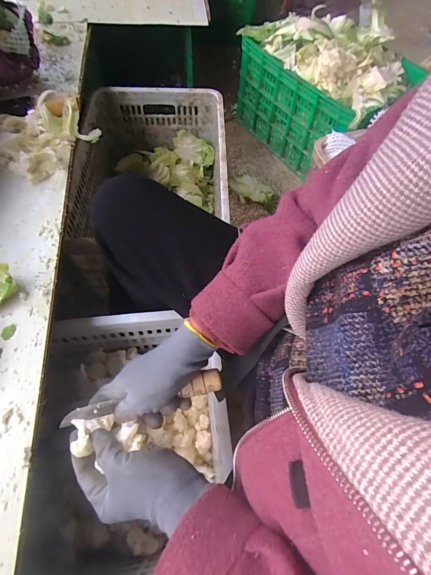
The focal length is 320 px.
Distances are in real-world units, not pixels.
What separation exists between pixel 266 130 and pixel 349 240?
44.92 inches

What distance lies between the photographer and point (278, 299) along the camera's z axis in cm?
32.9

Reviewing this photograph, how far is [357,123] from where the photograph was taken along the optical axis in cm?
83.0

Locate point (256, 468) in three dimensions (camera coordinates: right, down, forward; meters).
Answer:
(0.035, 0.153, 0.290)

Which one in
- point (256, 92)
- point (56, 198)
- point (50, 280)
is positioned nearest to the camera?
point (50, 280)

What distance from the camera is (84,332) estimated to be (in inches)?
22.18

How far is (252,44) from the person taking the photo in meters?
0.998

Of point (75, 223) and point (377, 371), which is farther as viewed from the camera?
point (75, 223)

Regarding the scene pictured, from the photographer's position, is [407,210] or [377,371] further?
[377,371]

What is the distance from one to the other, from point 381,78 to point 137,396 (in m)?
0.997

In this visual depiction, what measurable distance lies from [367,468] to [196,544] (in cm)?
23.2

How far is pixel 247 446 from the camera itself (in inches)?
11.95

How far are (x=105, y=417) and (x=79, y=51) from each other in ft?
2.967

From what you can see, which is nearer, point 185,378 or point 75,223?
point 185,378

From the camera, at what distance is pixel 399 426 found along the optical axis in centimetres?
11.3

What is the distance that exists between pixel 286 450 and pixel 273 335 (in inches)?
4.67

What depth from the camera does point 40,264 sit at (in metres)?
0.505

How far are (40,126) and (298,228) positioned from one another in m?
0.589

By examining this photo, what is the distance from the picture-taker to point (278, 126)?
43.43 inches

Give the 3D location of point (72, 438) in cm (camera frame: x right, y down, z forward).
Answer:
(-15.9, 16.6, 37.4)

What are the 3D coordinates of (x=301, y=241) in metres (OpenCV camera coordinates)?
(0.084, -0.046, 0.314)

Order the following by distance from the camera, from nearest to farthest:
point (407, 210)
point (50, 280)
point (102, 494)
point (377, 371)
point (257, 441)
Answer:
point (407, 210), point (377, 371), point (257, 441), point (102, 494), point (50, 280)

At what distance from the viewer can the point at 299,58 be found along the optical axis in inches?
34.98
